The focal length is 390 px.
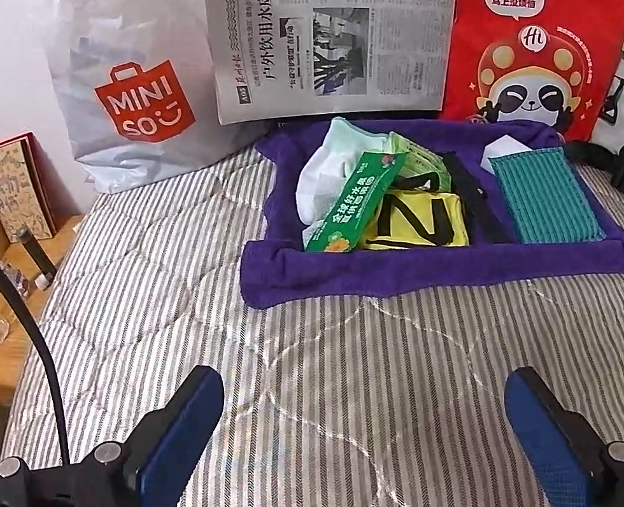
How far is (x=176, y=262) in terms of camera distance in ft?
1.190

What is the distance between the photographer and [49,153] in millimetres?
611

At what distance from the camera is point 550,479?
6.9 centimetres

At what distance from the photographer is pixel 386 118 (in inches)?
17.73

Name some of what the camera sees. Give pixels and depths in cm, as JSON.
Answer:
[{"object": "bed", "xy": [339, 460], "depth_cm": 23.2}, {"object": "pouch", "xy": [422, 221], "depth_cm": 33.5}, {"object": "packet", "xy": [355, 205], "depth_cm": 33.5}, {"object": "newspaper", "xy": [333, 33], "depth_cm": 38.1}, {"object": "sock", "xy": [323, 176], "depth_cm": 37.0}, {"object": "mat", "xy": [546, 195], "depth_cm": 33.4}]

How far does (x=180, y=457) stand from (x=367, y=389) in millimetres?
203

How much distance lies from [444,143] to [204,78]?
0.939ft

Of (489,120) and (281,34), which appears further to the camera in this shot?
(489,120)

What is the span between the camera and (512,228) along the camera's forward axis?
1.163 feet

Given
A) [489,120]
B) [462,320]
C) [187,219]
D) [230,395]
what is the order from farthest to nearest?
[489,120] > [187,219] > [462,320] > [230,395]

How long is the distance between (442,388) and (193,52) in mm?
370

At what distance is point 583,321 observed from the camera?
10.99 inches

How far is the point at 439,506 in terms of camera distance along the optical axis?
0.201m

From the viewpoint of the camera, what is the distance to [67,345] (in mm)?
306

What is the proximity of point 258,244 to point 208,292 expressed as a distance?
0.247ft

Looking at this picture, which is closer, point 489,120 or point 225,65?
point 225,65

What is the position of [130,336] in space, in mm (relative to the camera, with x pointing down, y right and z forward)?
(70, -160, 310)

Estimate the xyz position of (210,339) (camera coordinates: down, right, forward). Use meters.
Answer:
(0.068, -0.083, 0.304)
